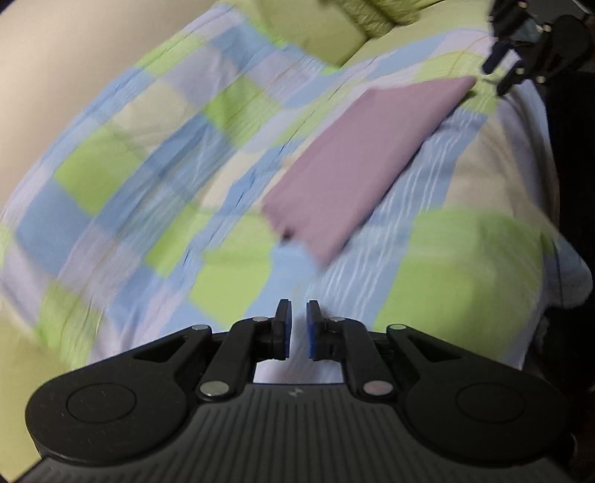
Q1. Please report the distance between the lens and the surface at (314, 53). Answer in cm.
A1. 74 cm

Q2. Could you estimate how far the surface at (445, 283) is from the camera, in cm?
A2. 13 cm

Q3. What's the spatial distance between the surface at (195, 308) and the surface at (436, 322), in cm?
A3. 26 cm

